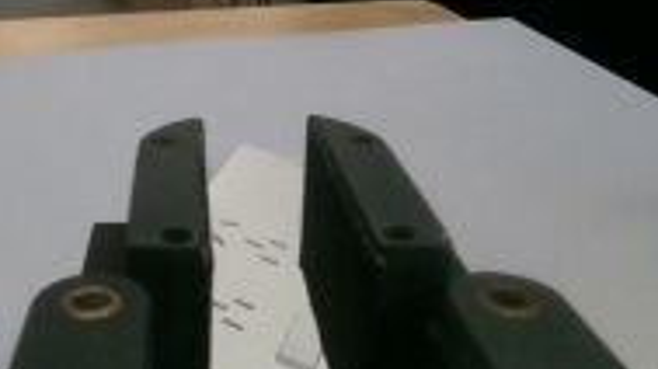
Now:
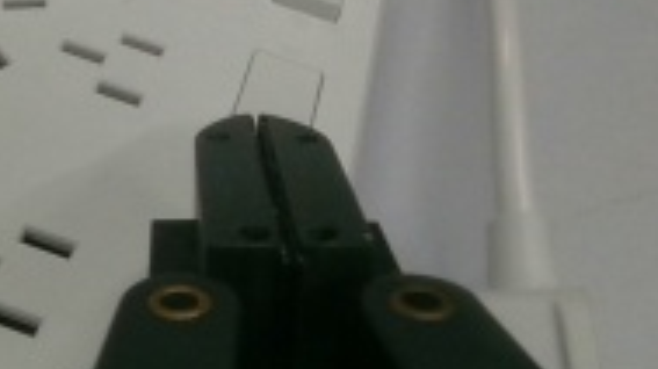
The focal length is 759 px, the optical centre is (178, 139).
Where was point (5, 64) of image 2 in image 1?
hidden
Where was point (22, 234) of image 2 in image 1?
out of view
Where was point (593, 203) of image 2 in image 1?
out of view
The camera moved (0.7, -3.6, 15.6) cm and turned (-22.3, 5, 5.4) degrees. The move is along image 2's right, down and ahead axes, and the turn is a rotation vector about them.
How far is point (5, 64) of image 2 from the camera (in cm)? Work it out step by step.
In image 1: hidden, so can't triangulate
Depth ≈ 12.9 cm
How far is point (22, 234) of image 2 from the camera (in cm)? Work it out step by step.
In image 1: out of view, so can't triangulate
Depth ≈ 11.1 cm
